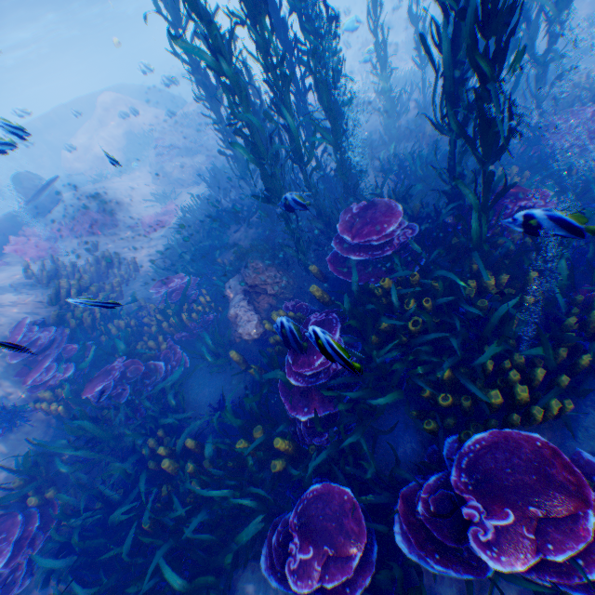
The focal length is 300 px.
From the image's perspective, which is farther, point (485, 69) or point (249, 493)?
point (249, 493)

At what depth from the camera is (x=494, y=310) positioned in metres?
3.91

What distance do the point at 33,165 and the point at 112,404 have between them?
2860cm

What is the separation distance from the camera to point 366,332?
14.6 ft

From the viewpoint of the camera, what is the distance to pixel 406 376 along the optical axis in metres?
4.13

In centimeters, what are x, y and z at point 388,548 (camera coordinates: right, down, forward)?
(100, 276, 327)

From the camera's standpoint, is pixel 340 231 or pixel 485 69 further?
pixel 340 231

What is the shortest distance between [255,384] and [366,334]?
87.8 inches

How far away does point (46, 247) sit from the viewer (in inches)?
448

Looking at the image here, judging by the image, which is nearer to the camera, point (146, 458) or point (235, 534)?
point (235, 534)

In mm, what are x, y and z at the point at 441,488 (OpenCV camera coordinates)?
(1447, 1924, 2996)

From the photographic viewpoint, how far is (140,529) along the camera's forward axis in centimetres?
421

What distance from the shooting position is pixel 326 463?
390 cm

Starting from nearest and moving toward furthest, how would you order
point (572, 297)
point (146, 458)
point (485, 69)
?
point (485, 69) → point (572, 297) → point (146, 458)

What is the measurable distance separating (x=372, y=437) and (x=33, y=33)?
4542 cm

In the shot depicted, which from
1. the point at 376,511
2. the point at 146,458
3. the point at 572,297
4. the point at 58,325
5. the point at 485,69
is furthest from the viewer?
the point at 58,325

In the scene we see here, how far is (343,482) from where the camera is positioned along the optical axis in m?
3.67

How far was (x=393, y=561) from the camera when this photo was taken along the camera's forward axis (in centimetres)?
295

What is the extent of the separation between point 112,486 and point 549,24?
1257cm

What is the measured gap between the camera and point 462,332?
3.76 metres

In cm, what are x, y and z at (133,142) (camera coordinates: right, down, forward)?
(-1174, -1107, 2128)

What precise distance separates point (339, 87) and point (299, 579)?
25.4 feet

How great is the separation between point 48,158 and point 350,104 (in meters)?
29.7
